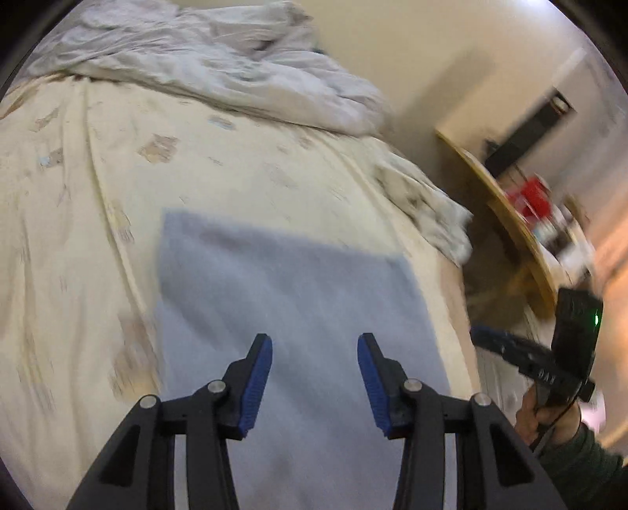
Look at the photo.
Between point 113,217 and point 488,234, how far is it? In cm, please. I get 136.2 centimetres.
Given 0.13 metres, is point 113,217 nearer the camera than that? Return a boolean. False
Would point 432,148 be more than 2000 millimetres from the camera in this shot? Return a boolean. False
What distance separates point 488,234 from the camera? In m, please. About 0.988 metres.
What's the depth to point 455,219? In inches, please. It's about 18.8 inches away.
